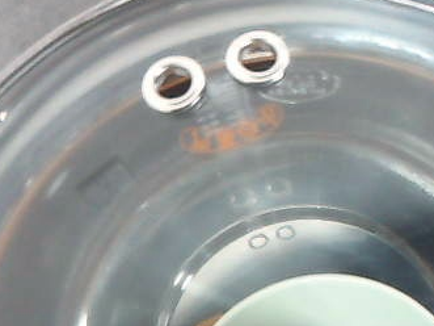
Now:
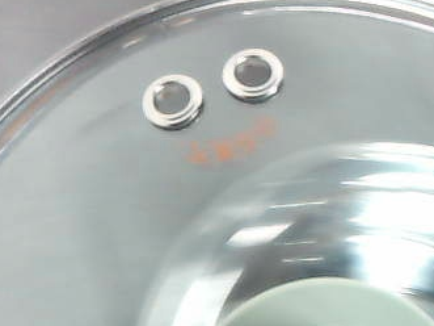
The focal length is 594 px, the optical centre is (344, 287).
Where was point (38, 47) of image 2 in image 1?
out of view
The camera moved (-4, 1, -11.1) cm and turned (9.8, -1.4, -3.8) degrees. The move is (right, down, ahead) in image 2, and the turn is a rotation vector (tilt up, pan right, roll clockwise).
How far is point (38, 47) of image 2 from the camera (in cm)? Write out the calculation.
In image 1: out of view, so can't triangulate
Depth by eye ≈ 43.5 cm
